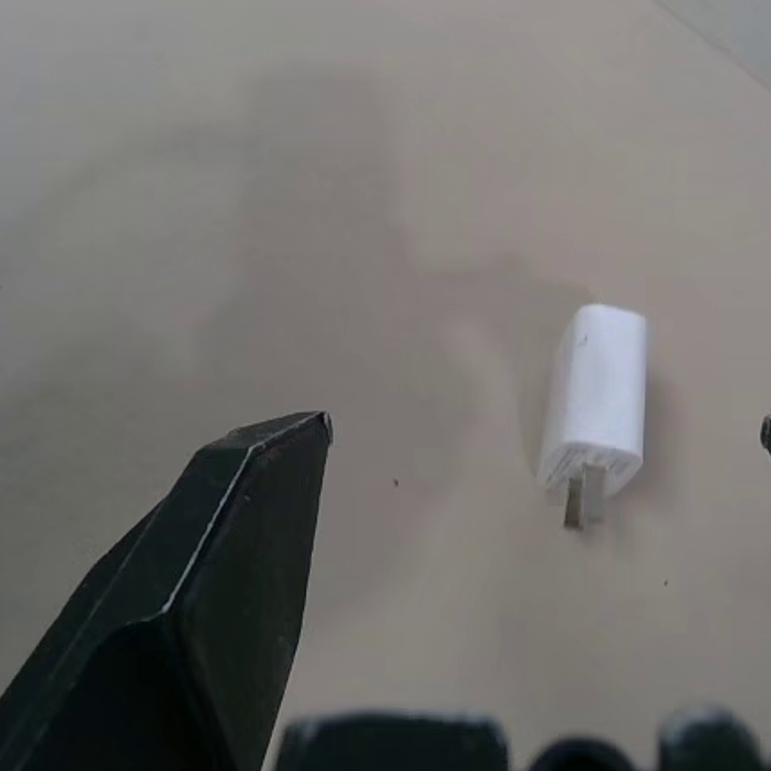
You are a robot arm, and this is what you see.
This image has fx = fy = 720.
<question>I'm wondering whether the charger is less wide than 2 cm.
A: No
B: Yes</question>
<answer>A</answer>
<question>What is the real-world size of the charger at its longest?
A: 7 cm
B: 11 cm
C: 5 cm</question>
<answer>A</answer>
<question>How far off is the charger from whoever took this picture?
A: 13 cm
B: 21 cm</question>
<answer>B</answer>
